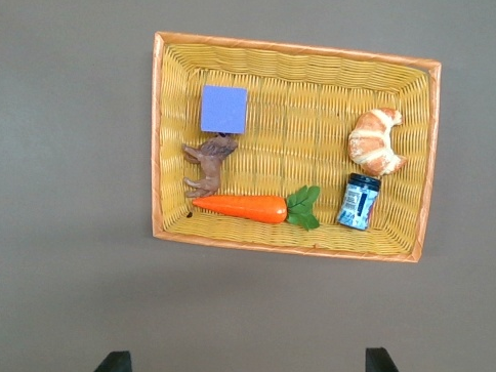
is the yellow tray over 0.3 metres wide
yes
